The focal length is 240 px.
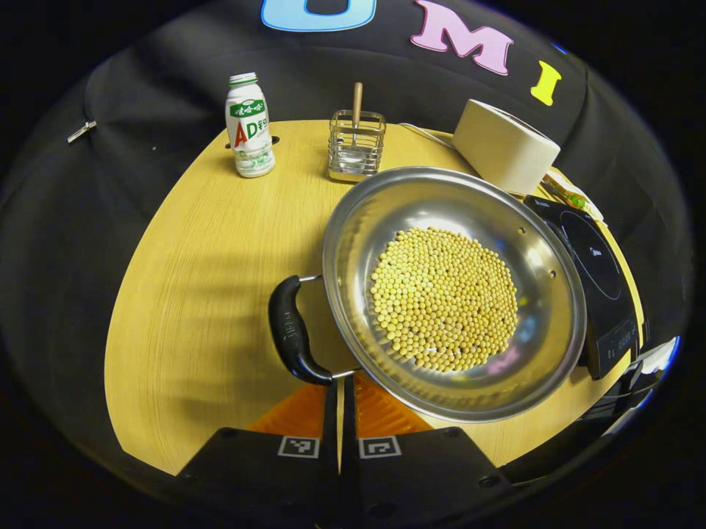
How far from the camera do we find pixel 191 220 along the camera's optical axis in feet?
0.85

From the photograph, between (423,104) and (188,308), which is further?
(423,104)

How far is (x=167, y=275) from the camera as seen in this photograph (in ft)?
0.68

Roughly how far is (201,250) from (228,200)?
0.328ft

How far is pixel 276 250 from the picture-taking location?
247 mm

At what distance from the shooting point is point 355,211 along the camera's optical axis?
0.21 m

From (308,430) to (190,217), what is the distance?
316mm

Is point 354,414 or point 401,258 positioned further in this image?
point 401,258

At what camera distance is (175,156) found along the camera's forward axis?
18.99 inches

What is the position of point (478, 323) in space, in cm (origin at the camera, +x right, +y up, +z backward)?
(12.8, -6.7, -20.7)

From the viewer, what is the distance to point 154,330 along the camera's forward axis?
0.544 feet

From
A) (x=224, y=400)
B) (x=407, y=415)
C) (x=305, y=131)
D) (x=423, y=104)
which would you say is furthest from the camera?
(x=423, y=104)

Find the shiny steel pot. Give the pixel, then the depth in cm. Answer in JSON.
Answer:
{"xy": [454, 294], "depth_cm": 22.6}

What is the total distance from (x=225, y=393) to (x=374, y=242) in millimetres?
217

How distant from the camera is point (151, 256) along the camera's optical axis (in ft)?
0.71

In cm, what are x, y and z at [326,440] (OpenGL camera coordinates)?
(-0.9, -7.8, -6.7)

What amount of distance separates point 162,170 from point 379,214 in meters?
0.71

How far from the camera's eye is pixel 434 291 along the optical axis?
0.739ft
